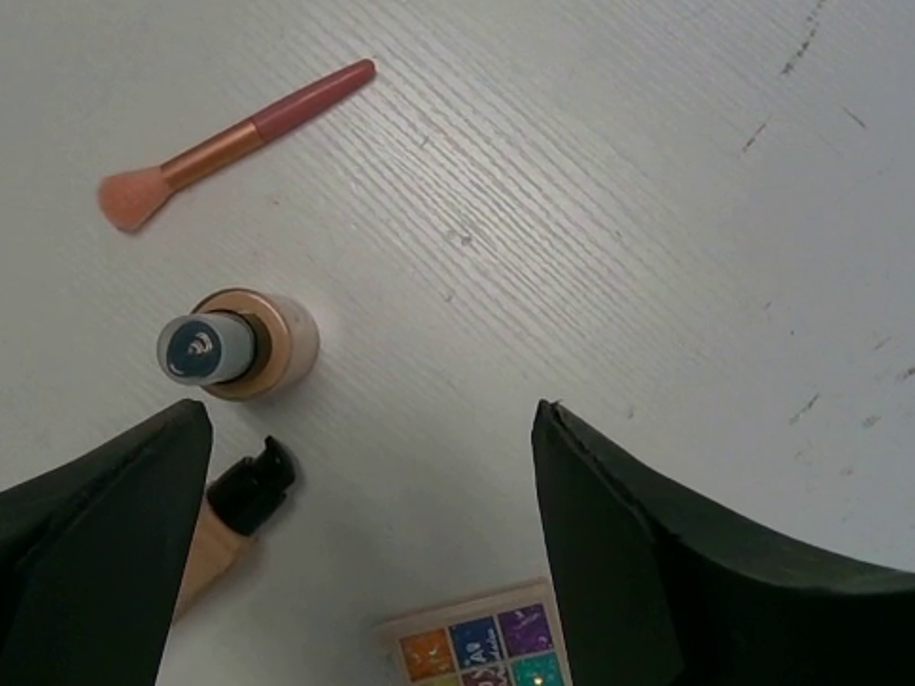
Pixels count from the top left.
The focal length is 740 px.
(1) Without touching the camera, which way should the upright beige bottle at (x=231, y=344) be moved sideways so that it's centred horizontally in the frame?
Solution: right
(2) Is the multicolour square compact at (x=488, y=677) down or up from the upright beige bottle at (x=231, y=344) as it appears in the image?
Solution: down
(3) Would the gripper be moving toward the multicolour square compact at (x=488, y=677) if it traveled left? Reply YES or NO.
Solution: NO
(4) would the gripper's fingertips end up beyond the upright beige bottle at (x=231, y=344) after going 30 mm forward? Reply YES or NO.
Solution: NO
